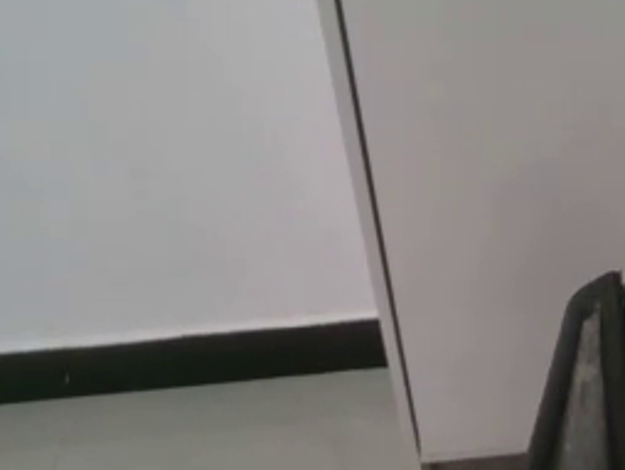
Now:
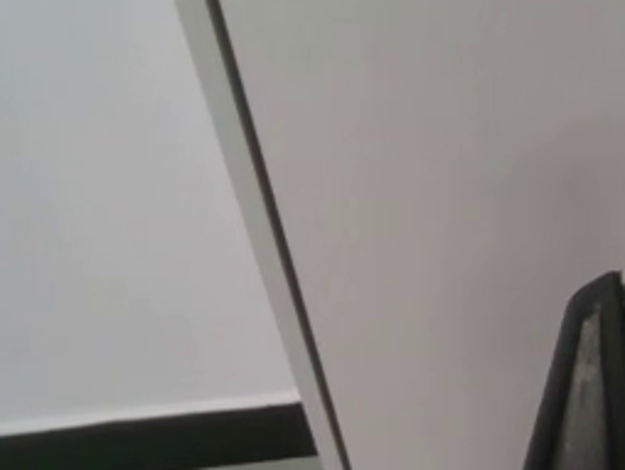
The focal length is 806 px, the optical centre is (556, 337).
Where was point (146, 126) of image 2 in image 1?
[241, 94]
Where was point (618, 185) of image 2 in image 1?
[585, 116]
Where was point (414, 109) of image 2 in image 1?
[463, 65]
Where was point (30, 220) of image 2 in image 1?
[148, 166]
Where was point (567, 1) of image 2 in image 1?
[552, 2]
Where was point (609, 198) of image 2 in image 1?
[579, 124]
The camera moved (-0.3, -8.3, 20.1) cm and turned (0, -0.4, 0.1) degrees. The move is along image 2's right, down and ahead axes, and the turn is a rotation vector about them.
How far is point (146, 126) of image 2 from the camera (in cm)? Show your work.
Match in image 1: (241, 94)
Lens distortion: small
With the camera's turn undone = (241, 94) rotated by (0, 0.4, -0.1) degrees = (247, 95)
Shift in x = 247 - 146 = 101 px
Pixels from centre = 247 - 556 = -309 px
Depth = (focal length × move right - pixels from centre × move ahead) / shift = (806 × (-0.3) - (-309) × 20.1) / 101 = (-241.8 - (-6210.9)) / 101 = 5969.1 / 101 = 59.1 cm
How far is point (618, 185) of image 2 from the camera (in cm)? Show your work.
Match in image 1: (585, 116)
Lens distortion: small
With the camera's turn undone = (585, 116) rotated by (0, 0.4, -0.1) degrees = (590, 116)
Shift in y = 116 - 185 = -69 px
Pixels from centre = 116 - 337 = -221 px
Depth = (focal length × move down - pixels from centre × move ahead) / shift = (806 × (-8.3) - (-221) × 20.1) / (-69) = (-6689.8 - (-4442.1)) / (-69) = -2247.7 / (-69) = 32.6 cm
